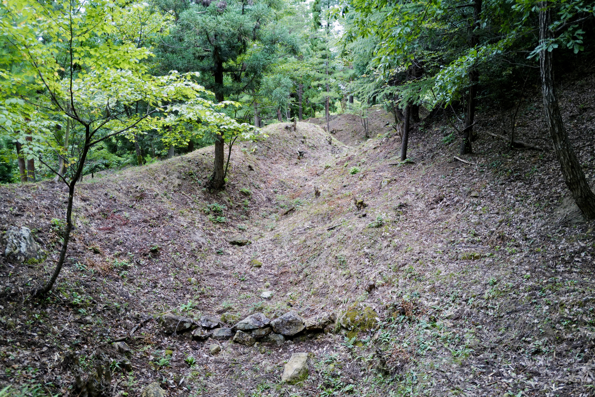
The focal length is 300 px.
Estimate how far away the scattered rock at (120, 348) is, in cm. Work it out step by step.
Opposite edges: (116, 341), (128, 353)
True span: about 26.5 cm
Apparent span = sqrt((128 - 116)^2 + (353 - 341)^2) = 17 px
Distance from the camera = focal length * true span / apparent span = 300 * 26.5 / 17 = 467.6 cm
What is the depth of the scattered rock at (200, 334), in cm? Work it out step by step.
Opposite edges: (191, 334), (209, 334)
True span: about 34.0 cm
Apparent span = 209 - 191 = 18 px
Distance from the camera = focal length * true span / apparent span = 300 * 34.0 / 18 = 566.7 cm
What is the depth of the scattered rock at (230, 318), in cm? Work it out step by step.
Opposite edges: (220, 316), (239, 320)
True span: about 40.0 cm
Apparent span = sqrt((239 - 220)^2 + (320 - 316)^2) = 19 px
Distance from the camera = focal length * true span / apparent span = 300 * 40.0 / 19 = 631.6 cm
